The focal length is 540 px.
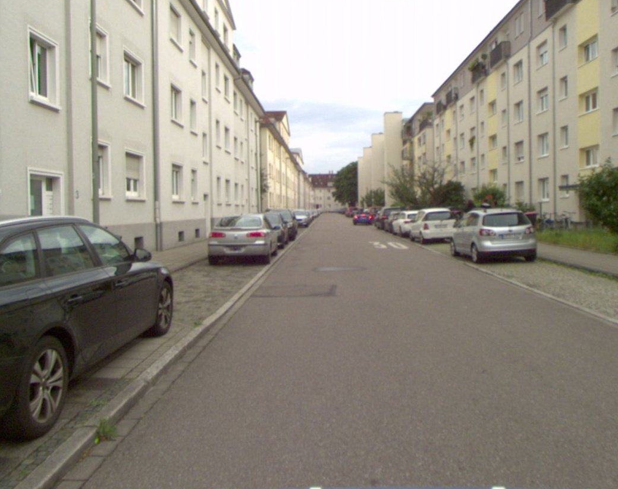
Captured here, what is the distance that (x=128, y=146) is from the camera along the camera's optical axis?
1648 centimetres

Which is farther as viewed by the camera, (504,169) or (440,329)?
(504,169)

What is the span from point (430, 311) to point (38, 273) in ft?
19.9

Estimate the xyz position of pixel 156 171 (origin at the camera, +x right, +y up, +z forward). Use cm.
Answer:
(-533, 259, 1895)

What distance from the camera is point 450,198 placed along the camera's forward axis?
5006 centimetres

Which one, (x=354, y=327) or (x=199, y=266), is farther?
(x=199, y=266)

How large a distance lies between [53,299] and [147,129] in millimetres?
15260

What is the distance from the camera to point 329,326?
304 inches

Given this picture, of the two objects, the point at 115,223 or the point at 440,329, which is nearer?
the point at 440,329

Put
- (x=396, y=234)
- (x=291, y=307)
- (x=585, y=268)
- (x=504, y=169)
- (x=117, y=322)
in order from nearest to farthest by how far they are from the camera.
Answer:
(x=117, y=322)
(x=291, y=307)
(x=585, y=268)
(x=396, y=234)
(x=504, y=169)

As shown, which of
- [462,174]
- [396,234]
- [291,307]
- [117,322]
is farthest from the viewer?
[462,174]

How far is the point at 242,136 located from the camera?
38.3 m

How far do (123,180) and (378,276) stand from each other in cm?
824

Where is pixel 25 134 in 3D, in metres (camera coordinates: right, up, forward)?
(-5.84, 2.27, 11.17)

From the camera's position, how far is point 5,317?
3364mm

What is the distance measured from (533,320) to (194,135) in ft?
61.4

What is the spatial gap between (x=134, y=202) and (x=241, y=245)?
4.50m

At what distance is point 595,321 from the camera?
321 inches

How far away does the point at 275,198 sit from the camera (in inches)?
2376

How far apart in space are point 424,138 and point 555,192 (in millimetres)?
45041

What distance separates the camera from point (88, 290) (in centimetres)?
454

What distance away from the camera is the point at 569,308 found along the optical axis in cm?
935

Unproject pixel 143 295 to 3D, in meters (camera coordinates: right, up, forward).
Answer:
(-1.73, -0.53, 5.77)
